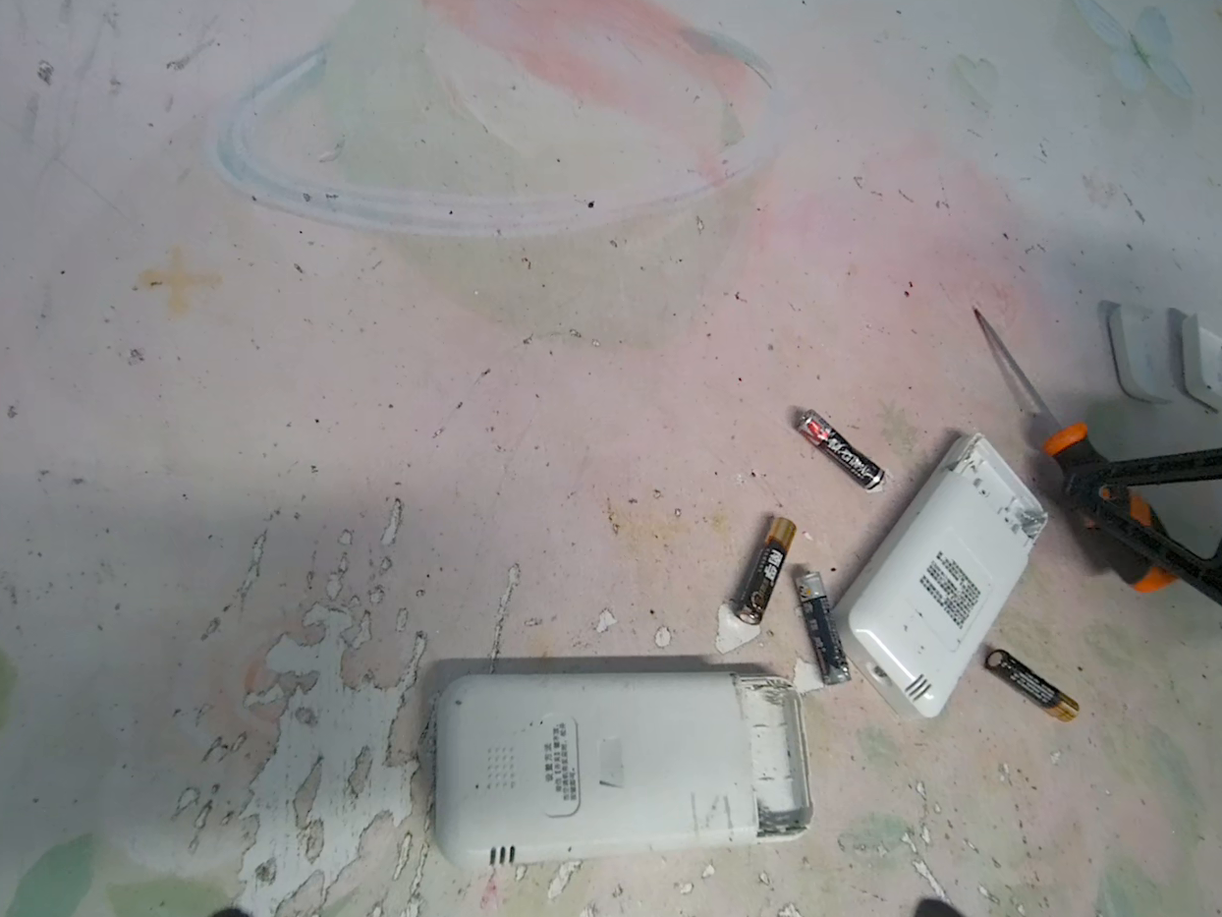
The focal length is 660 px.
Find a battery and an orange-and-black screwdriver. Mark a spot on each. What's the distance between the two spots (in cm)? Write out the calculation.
Battery: at (767, 563), depth ≈ 26.1 cm
Orange-and-black screwdriver: at (1068, 444), depth ≈ 32.1 cm
Gap across the image ≈ 17.3 cm
Depth gap = 32.1 - 26.1 = 6.0 cm
Total distance = √(gap across the image² + depth gap²) = √(17.3² + 6.0²) = 18.3 cm
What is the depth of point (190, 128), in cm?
24.3
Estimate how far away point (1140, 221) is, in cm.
42.6
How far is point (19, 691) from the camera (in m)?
0.186
